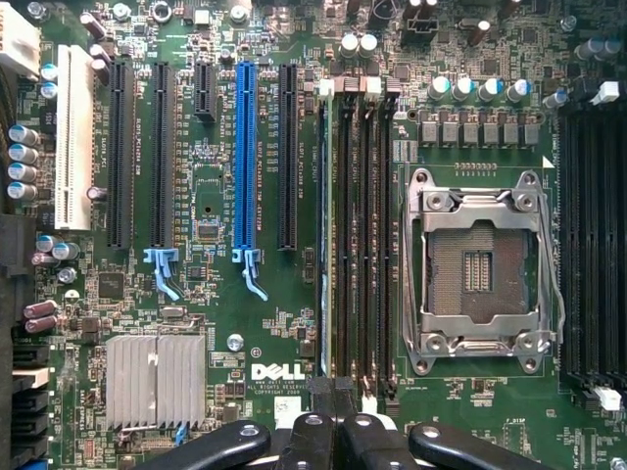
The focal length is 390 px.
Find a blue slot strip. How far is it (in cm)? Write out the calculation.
Location: (243, 157)
Endpoints: (244, 62), (244, 249)
Size in pixels = 249 - 62 = 187 px
True size: about 9.1 cm
Depth = focal length * true size / size in pixels = 390 * 9.1 / 187 = 19.0 cm
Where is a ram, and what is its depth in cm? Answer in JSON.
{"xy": [324, 246], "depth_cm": 19.1}
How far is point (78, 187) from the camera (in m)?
0.182
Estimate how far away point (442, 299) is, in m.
0.193
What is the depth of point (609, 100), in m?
0.185
